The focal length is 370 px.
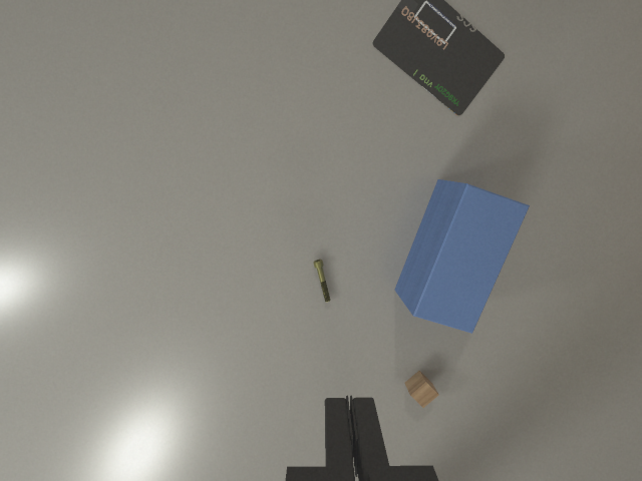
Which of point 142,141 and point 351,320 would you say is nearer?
point 142,141

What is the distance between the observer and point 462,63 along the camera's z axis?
272 millimetres

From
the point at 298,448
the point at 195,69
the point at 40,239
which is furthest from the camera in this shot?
the point at 298,448

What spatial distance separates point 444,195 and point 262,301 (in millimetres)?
166

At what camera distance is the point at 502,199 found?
242 mm

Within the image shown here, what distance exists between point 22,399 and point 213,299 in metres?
0.186

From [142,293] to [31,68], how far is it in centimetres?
17.8

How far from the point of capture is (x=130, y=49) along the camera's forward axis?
0.259 meters

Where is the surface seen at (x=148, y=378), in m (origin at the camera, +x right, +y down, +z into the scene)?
(-0.147, 0.118, 0.314)

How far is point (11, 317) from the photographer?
0.296 meters

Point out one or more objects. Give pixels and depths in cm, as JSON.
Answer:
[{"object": "block", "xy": [458, 254], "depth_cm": 24.8}, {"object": "cube", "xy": [421, 389], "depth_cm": 31.1}, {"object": "card", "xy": [439, 50], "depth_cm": 26.9}, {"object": "bolt", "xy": [319, 268], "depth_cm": 29.5}]

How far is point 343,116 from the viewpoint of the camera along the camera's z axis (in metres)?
0.276

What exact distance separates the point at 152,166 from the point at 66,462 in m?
0.277

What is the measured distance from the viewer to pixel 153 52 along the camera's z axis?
10.23 inches

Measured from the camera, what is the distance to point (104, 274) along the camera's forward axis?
0.293m

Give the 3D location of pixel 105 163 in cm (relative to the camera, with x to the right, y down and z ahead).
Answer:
(-16.1, -5.7, 27.4)

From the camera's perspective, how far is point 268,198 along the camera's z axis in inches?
11.29

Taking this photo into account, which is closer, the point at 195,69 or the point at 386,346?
the point at 195,69
